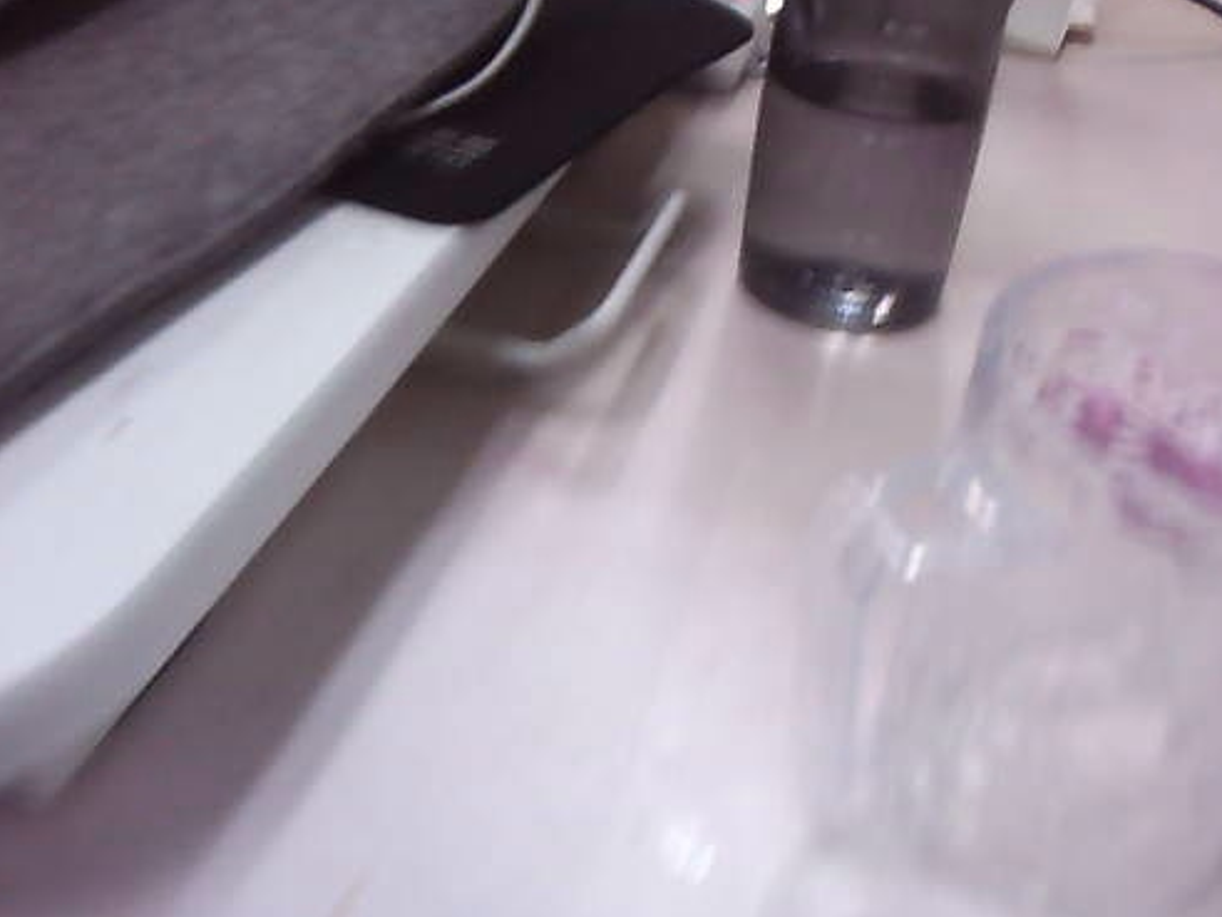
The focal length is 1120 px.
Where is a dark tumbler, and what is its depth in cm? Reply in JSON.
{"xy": [863, 152], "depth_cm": 35.0}
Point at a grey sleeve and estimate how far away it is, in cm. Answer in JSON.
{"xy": [70, 202], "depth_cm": 24.2}
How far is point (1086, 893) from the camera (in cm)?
22.2
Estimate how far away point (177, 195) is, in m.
0.25
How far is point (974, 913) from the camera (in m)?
0.22
